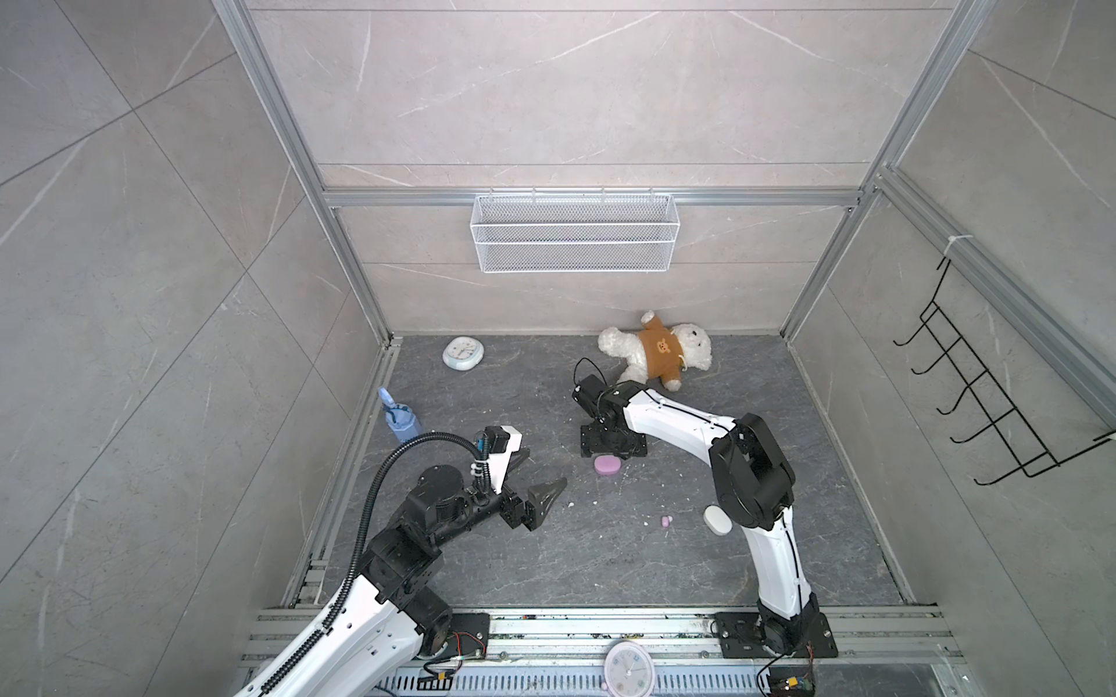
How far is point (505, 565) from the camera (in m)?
0.83
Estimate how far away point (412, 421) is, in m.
0.99
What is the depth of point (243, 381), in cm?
73.3
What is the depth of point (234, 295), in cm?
71.4
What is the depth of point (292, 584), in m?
0.86
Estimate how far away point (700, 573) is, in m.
0.82
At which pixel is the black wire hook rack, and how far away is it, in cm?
(1033, 457), 59.3 cm
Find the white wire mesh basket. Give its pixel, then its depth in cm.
(505, 222), 93.9 cm
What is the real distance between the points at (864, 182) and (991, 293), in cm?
40.2
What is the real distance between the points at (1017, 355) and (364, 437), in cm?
126.7
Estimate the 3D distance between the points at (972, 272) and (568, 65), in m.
0.76
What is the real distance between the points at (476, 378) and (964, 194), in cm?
106.3
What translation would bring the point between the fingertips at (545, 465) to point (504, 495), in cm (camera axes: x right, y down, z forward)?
-5.4, 2.1, -9.2
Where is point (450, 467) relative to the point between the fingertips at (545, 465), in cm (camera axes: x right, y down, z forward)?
-11.6, -2.9, -14.2
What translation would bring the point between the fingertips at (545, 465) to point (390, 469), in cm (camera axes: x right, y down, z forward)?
-17.0, -4.0, -20.0
